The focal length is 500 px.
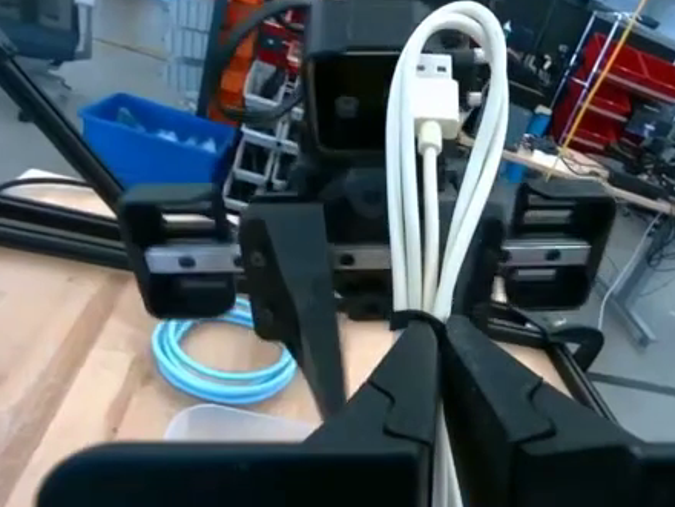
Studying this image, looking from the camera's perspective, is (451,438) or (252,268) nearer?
(451,438)

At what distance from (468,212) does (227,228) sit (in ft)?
0.365

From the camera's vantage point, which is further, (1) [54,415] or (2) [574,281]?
(1) [54,415]

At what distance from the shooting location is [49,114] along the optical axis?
0.490m

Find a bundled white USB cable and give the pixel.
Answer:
(448,143)

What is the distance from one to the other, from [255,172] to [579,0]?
12.359 ft

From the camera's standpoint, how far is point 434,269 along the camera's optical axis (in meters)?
0.114

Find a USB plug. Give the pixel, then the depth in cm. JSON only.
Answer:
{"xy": [428, 100], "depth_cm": 13.5}

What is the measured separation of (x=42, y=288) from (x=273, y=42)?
1.931m

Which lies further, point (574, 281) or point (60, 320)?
point (60, 320)

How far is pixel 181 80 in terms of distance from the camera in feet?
8.558

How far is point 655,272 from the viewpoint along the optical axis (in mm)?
2960

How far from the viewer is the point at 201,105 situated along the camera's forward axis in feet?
8.252

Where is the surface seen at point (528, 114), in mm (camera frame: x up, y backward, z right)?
(612, -2113, 842)

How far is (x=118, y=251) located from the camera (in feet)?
1.876

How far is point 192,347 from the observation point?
49.8 cm

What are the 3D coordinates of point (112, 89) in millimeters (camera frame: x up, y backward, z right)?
(980, -3108, -1337)

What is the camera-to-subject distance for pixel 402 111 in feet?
0.414

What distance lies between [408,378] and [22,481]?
380 mm
